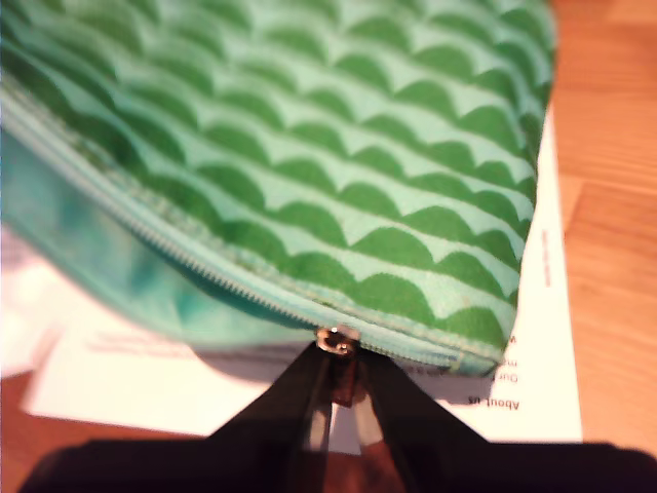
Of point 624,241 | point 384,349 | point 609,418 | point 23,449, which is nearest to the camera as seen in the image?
point 384,349

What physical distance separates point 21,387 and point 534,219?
222mm

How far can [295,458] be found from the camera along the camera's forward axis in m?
0.076

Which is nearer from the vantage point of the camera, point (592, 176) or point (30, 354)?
point (592, 176)

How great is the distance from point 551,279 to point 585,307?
0.014m

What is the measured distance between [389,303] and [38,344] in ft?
0.580

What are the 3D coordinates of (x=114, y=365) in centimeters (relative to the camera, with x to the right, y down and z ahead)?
(-9.1, 4.8, 19.2)

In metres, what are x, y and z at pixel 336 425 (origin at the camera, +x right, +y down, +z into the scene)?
(0.000, 0.059, 0.155)

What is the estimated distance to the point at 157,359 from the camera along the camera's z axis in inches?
7.36

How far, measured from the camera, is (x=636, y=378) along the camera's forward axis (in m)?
0.138

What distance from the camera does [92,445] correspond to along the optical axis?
0.057m

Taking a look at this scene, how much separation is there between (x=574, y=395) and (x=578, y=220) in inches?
2.52

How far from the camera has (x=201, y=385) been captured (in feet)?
0.577

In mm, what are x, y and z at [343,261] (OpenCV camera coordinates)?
(2, 3, 125)

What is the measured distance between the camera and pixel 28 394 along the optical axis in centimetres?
19.7

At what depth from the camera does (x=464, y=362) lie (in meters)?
0.110

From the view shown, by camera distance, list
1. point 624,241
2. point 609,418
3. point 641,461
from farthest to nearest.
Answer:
point 624,241 > point 609,418 > point 641,461

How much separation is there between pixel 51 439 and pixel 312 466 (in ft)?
0.467

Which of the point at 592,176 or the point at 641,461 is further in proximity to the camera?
the point at 592,176

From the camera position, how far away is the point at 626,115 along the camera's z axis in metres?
0.187

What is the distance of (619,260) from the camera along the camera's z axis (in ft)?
0.516

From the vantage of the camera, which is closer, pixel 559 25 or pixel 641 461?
pixel 641 461

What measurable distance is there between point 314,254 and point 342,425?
0.064 m
